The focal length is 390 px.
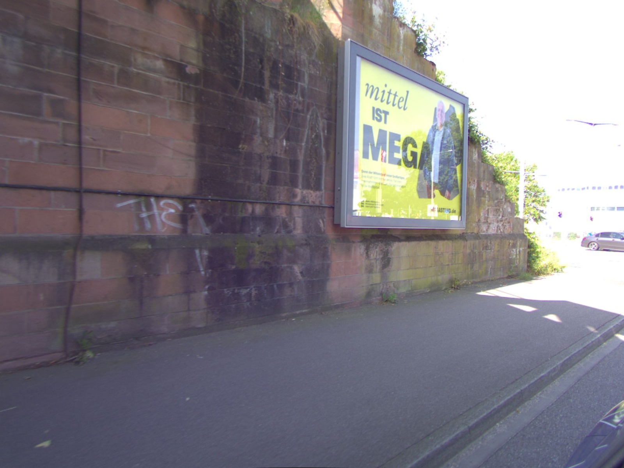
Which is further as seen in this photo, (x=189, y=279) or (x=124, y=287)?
(x=189, y=279)

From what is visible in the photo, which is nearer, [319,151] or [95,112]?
[95,112]

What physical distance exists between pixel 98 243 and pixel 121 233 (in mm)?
277

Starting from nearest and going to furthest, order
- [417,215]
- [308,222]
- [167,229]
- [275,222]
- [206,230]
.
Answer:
[167,229]
[206,230]
[275,222]
[308,222]
[417,215]

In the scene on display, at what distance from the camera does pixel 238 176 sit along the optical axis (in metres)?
5.07

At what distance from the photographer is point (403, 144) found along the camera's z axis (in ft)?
23.2

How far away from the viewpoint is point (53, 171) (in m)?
3.69

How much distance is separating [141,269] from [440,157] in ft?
20.1

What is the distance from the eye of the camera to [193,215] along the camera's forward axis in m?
4.66

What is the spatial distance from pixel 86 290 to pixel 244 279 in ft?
6.11

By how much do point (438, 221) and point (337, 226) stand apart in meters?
2.54

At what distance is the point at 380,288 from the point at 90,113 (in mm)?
5166

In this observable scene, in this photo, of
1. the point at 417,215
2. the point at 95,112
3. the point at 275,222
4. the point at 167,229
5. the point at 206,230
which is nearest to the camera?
the point at 95,112

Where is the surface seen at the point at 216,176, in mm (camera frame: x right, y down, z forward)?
(-1208, -692, 4838)

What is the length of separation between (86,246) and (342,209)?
355 centimetres

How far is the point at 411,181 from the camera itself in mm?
7267

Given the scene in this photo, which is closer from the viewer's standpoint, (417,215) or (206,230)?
(206,230)

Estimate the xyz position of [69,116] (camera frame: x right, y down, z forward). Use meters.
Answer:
(-2.39, -1.11, 3.73)

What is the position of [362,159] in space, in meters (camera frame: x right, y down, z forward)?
(0.83, -1.16, 6.29)

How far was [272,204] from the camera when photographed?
5.46m

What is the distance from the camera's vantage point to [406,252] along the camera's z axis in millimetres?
7567

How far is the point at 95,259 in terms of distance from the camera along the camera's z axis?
12.8 ft

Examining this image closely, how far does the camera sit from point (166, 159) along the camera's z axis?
441 cm
